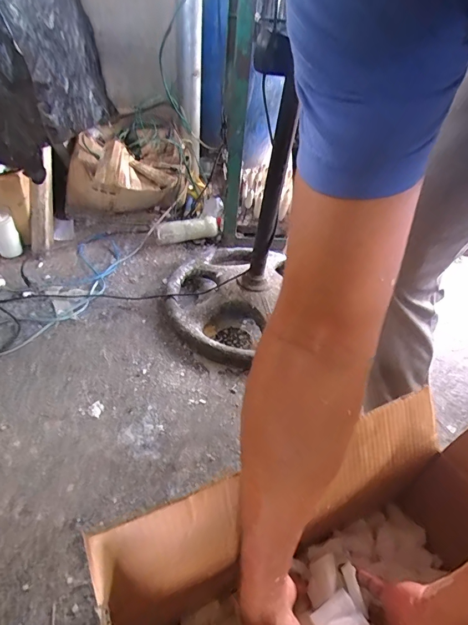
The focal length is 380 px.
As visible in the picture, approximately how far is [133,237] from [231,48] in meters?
0.672

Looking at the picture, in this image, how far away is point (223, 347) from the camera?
86.3 centimetres

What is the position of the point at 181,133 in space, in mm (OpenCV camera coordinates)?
(-196, -668, 1414)

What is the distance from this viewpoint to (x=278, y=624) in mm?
339

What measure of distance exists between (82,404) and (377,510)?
56.4 cm

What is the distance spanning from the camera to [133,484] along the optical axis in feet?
2.143

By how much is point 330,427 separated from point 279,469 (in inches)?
2.05

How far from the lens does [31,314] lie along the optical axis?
3.013 ft

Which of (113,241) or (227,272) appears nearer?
(227,272)

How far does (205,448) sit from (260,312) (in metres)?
0.361

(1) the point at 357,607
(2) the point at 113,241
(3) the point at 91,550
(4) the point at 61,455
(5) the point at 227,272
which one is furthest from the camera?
(2) the point at 113,241

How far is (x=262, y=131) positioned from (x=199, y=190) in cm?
44.2

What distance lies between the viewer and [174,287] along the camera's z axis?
1011 millimetres

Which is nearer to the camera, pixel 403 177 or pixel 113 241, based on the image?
pixel 403 177

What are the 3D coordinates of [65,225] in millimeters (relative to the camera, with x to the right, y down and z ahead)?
(-548, -283, 1226)

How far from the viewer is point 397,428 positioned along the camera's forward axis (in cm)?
45.3

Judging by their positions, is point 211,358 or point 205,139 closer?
point 211,358

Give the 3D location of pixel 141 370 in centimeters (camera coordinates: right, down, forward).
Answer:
(-20.5, 12.8, 83.7)

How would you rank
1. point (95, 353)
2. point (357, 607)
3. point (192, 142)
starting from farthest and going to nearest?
1. point (192, 142)
2. point (95, 353)
3. point (357, 607)

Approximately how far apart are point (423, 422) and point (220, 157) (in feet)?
3.358

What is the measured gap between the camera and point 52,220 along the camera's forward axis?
44.23 inches

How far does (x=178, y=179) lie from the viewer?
1276 mm

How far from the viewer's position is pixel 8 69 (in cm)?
76.6
